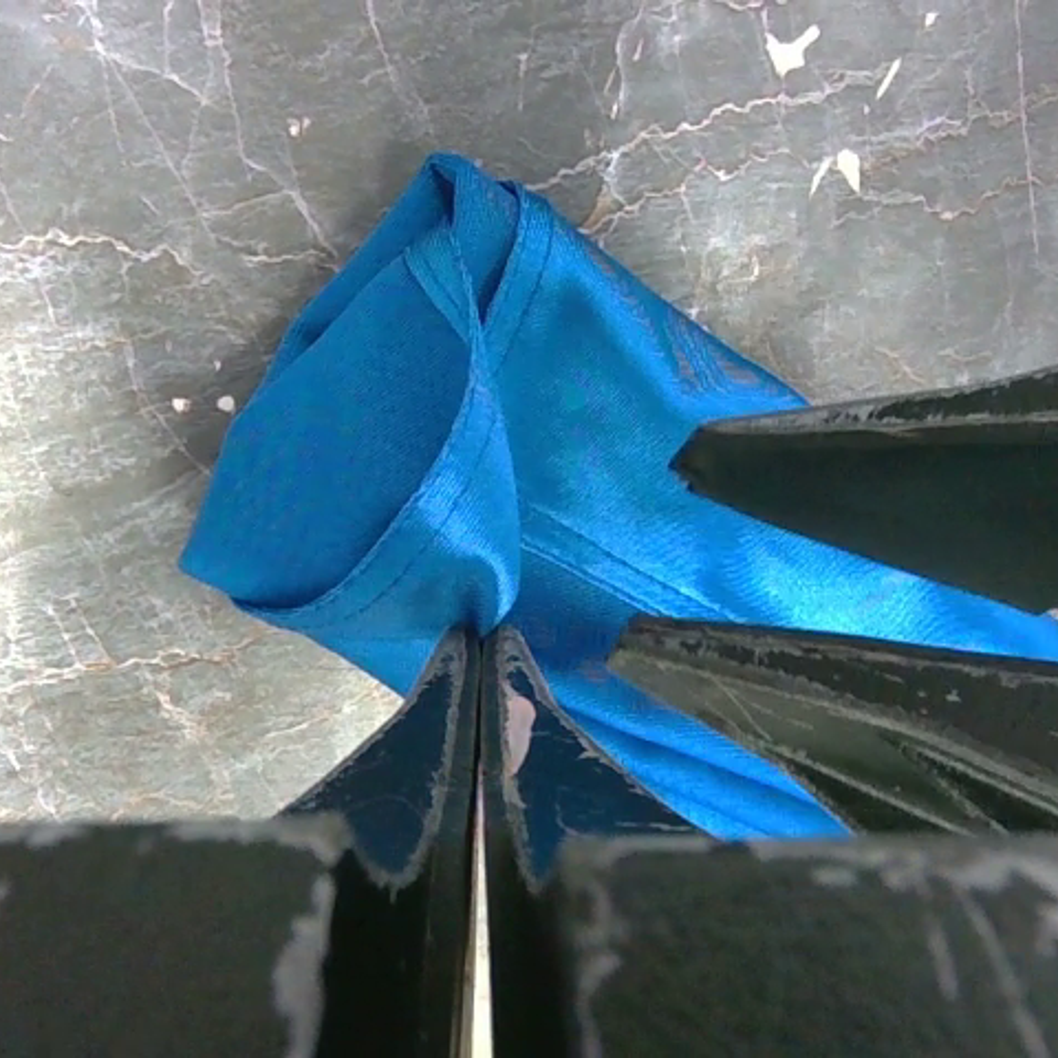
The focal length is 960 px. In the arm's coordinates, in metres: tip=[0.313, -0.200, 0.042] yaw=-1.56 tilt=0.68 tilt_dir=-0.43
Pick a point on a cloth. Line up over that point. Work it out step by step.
Cloth: at (448, 494)
Where the gripper would land: (425, 586)
Error right in the picture: about -0.008 m, after correcting for the viewing angle (in raw pixels, the point is right of the landing spot)
Error up in the picture: about 0.027 m
Picture right, in the arm's axes = (cos(yaw), sin(yaw)) = (cos(-1.56), sin(-1.56)) = (0.011, -1.000)
Picture up, in the arm's axes = (-sin(yaw), cos(yaw)) = (1.000, 0.011)
Move = error right * picture right + error up * picture up = -0.008 * (0.011, -1.000) + 0.027 * (1.000, 0.011) = (0.027, 0.008) m
Target = tip + move = (0.313, -0.200) + (0.027, 0.008) = (0.340, -0.192) m
Length of the move = sqrt(0.027^2 + 0.008^2) = 0.028 m
Lined up to begin with (within 0.02 m)? 0.028 >= 0.02, so no
